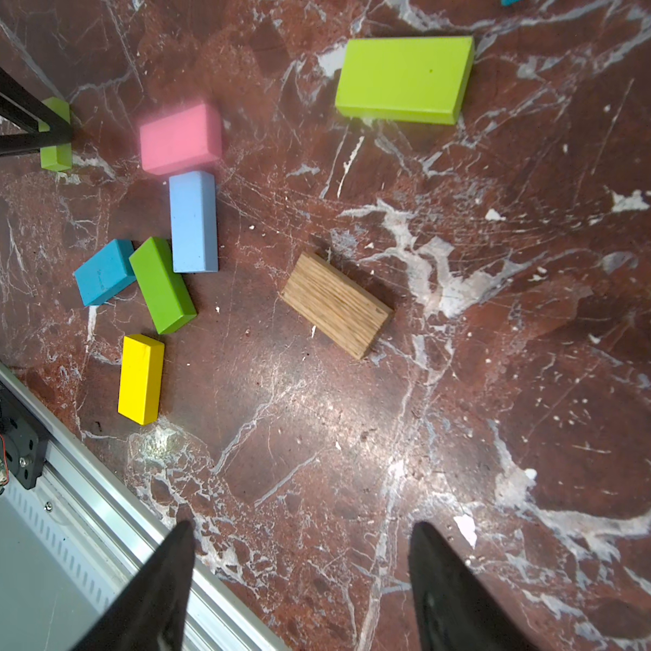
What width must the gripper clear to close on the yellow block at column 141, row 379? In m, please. 0.033 meters.
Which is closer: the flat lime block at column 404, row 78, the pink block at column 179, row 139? The flat lime block.
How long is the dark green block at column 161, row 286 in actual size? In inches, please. 2.5 inches.
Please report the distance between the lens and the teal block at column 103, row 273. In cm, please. 28.9 centimeters.
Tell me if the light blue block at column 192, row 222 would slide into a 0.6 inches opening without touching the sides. No.
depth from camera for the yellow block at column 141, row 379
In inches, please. 11.0 inches.
